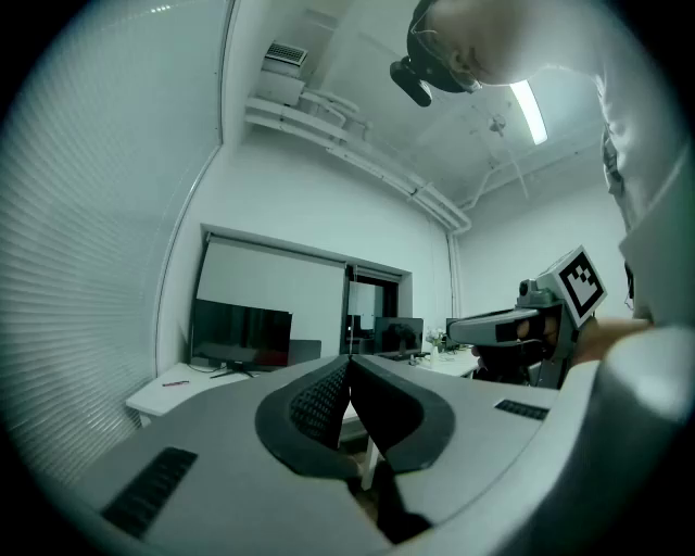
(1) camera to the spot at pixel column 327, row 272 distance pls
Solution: Approximately 1661 millimetres.
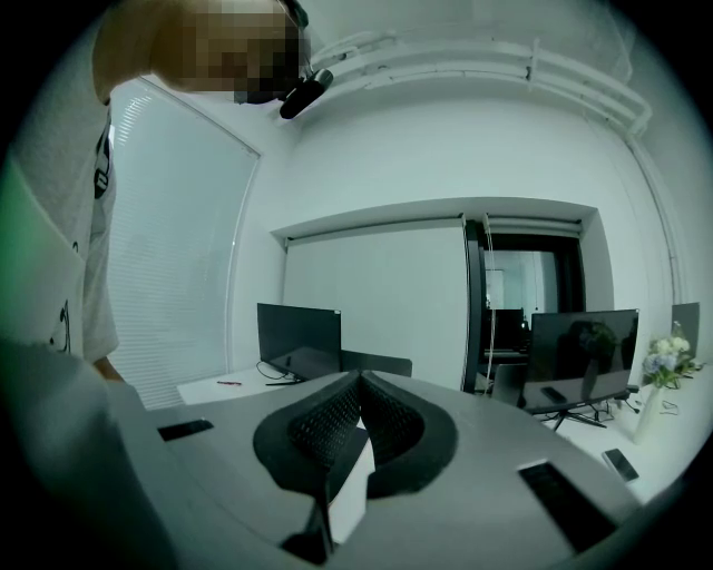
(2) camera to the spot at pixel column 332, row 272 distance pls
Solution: Approximately 1160 millimetres.
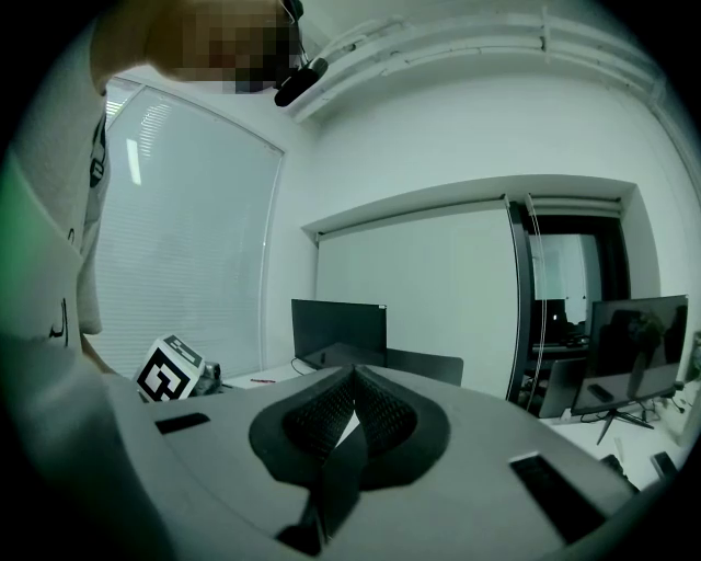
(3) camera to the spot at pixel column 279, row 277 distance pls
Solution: Approximately 1139 millimetres.
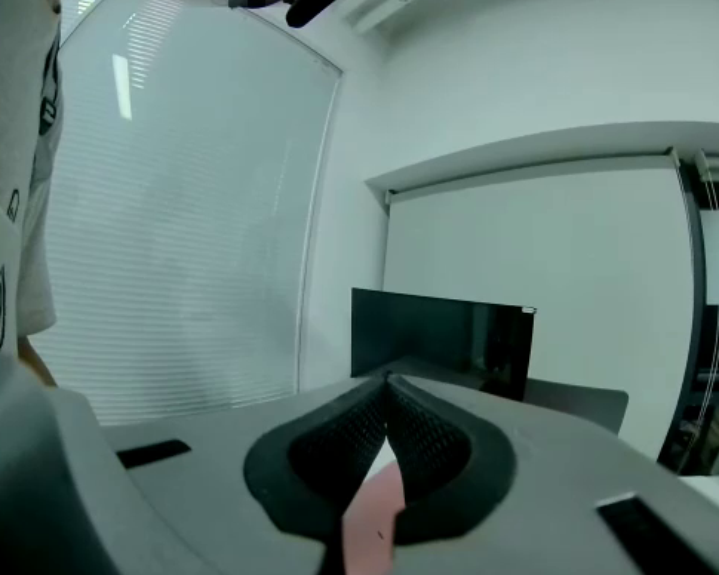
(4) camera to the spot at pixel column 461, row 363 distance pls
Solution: Approximately 536 millimetres.
